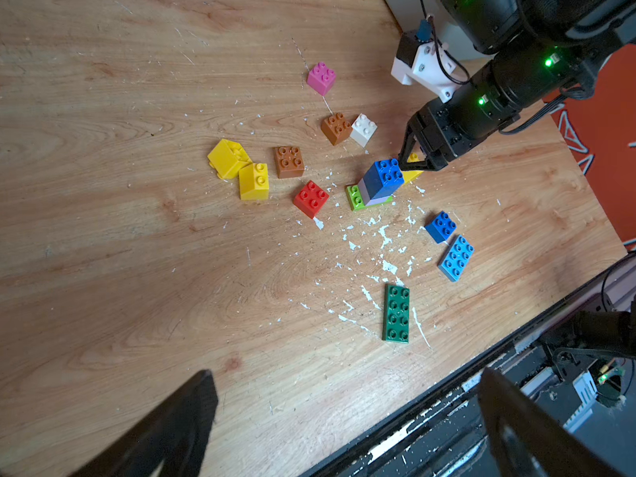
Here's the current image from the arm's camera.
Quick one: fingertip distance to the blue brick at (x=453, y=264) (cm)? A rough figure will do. 33 cm
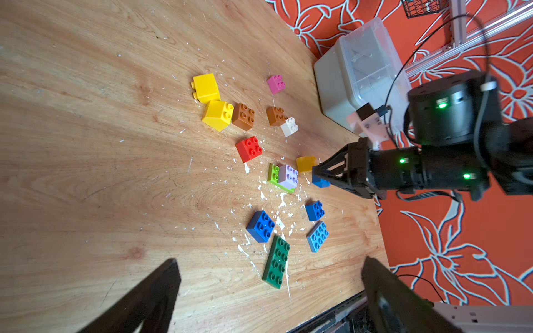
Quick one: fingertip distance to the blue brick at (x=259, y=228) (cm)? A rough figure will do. 18 cm
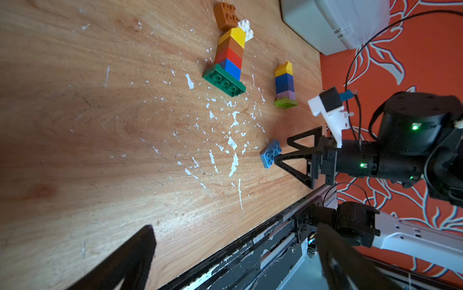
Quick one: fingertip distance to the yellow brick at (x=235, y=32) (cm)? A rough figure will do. 27 cm
